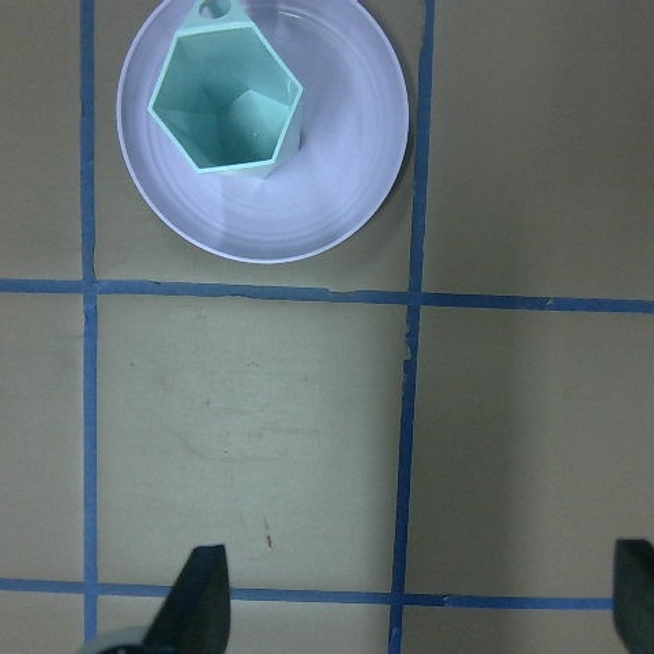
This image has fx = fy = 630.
fingertip plane to the plate at (335, 164): 0.31 meters
the plate at (335, 164) left-right relation to gripper: left
the cup at (224, 101) camera depth: 0.44 meters
the cup at (224, 101) left-right relation to gripper: left
the cup at (224, 101) up/down offset (gripper frame): up by 0.18 meters
